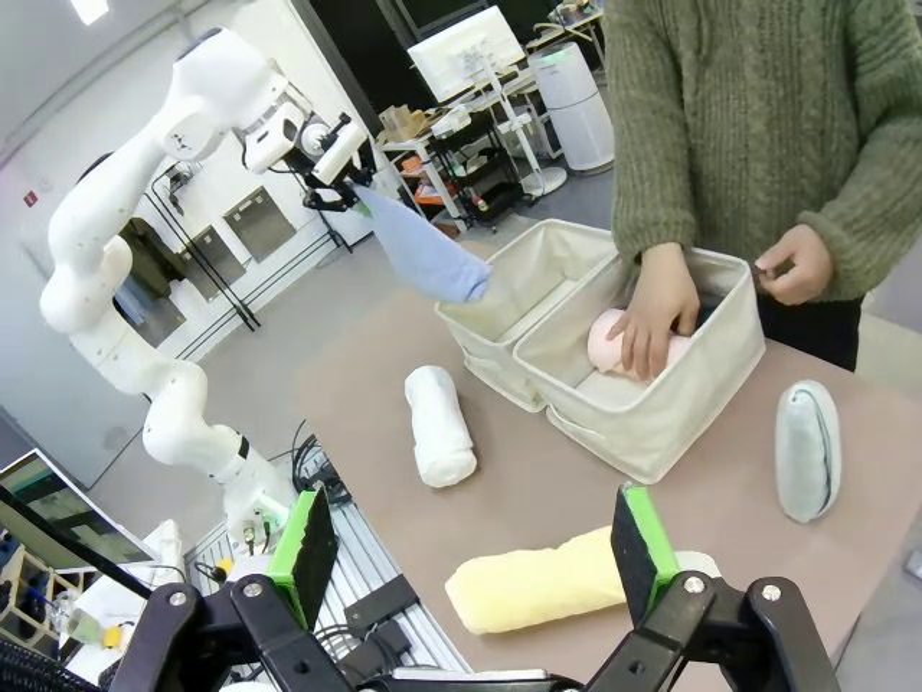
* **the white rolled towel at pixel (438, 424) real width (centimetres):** 7.8
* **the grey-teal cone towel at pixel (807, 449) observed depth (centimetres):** 40.2
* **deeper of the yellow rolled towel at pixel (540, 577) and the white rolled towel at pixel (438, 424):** white rolled towel
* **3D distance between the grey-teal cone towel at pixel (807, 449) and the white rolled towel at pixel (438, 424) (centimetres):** 50.3
